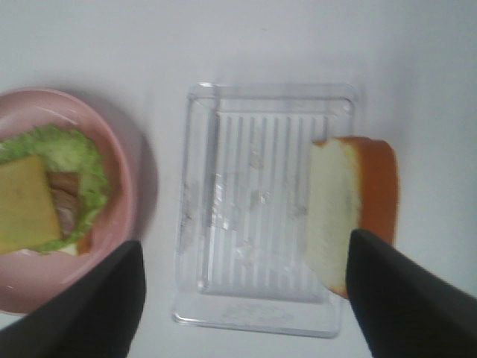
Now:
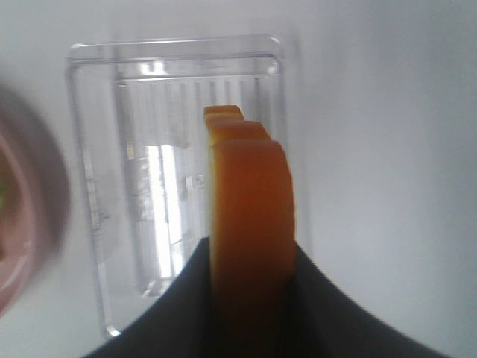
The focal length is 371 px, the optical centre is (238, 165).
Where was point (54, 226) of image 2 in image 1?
[143, 226]
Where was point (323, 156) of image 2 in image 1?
hidden
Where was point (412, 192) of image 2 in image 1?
[453, 222]
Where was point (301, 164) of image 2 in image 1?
hidden
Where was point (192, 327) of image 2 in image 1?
on the gripper
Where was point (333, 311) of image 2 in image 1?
on the gripper
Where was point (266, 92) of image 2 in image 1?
[329, 128]
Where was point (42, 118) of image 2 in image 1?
[146, 138]
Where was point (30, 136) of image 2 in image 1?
[135, 151]
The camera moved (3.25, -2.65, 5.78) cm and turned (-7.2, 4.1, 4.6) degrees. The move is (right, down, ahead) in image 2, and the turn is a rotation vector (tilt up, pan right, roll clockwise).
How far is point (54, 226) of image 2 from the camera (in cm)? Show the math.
Match in image 1: (143, 226)
Lens distortion: small
With the camera's turn undone = (143, 226) rotated by (7.2, -4.1, -4.6) degrees = (119, 188)
Parallax in x = 119 − 54 = 65 px
Pixels from centre = 119 − 238 = -119 px
Depth = (focal length × move right − pixels from centre × move ahead) / parallax = (371 × 3.25 − (-119) × 5.78) / 65 = (1205.75 − (-687.82)) / 65 = 1893.57 / 65 = 29.1 cm
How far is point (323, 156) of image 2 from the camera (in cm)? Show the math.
Match in image 1: hidden, so can't triangulate
Depth ≈ 27.5 cm
